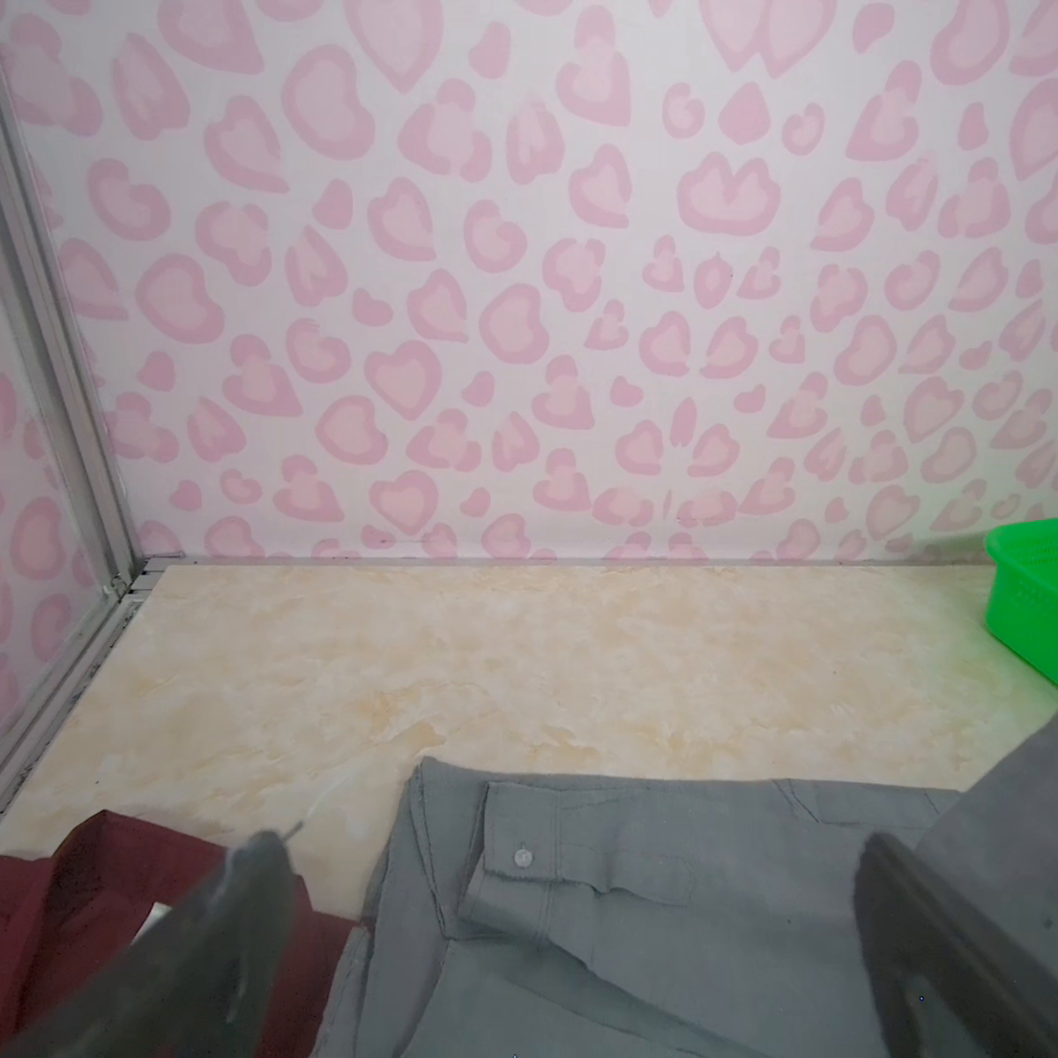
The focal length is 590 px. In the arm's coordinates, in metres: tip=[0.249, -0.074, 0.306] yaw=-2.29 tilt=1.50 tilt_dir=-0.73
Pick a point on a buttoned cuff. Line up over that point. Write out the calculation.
Buttoned cuff: pixel (520, 856)
Where the gripper would land: below the image
Offset right in the image ~ 0.007 m
Offset up in the image ~ 0.175 m
Image right, in the arm's axes = (cos(yaw), sin(yaw)) = (cos(-2.29), sin(-2.29)) = (-0.659, -0.752)
Image up, in the arm's axes = (-sin(yaw), cos(yaw)) = (0.752, -0.659)
Move = offset right * image right + offset up * image up = 0.007 * (-0.659, -0.752) + 0.175 * (0.752, -0.659) = (0.127, -0.121) m
Goal = tip + move = (0.249, -0.074) + (0.127, -0.121) = (0.376, -0.195) m
Distance to move = sqrt(0.127**2 + (-0.121)**2) = 0.175 m
Lined up before moving (within 0.02 m)? 0.175 >= 0.02, so no
